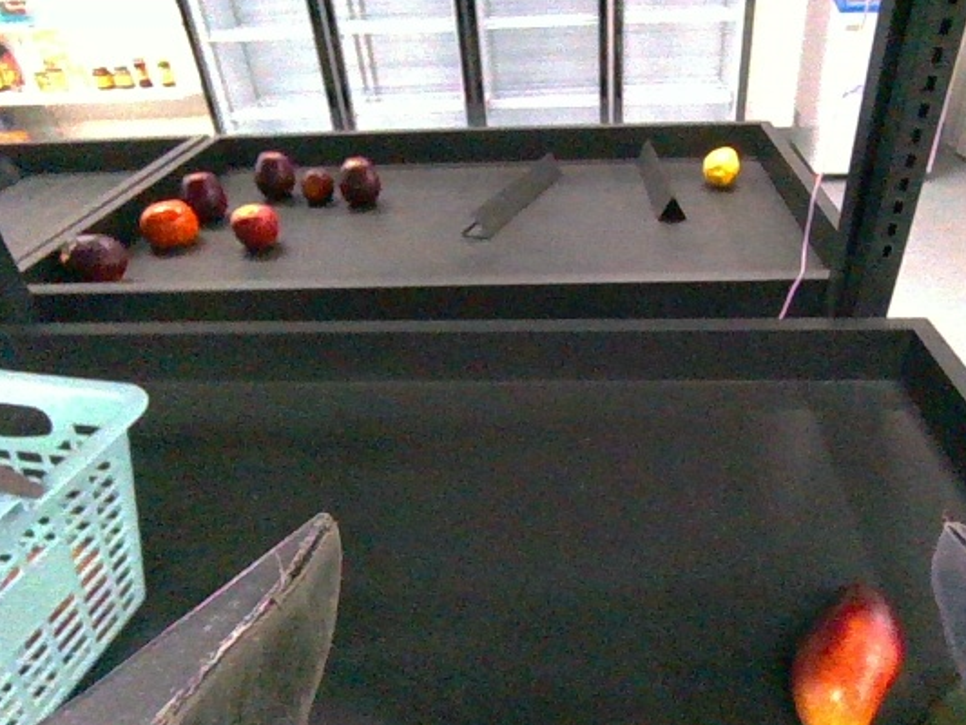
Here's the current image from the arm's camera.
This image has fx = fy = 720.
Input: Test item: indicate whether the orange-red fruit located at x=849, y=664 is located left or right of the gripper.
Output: Hmm, right.
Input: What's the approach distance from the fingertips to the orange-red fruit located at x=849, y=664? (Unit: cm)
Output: That'd be 24.0cm.
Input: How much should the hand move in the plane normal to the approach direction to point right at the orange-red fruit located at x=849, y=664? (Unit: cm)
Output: Move the gripper 17.0cm right and 32.5cm down.
